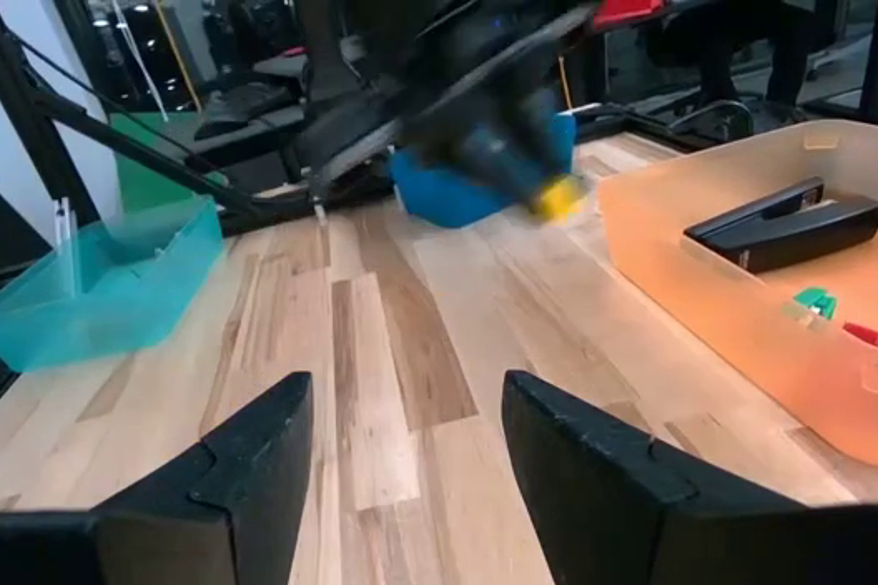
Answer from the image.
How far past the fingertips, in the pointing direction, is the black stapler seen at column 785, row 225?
roughly 26.5cm
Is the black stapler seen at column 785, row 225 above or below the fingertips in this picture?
above
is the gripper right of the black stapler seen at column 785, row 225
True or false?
false
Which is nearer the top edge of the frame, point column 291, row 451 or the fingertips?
the fingertips
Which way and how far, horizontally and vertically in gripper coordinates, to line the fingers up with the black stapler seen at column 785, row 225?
right by 27.7cm, then down by 2.4cm
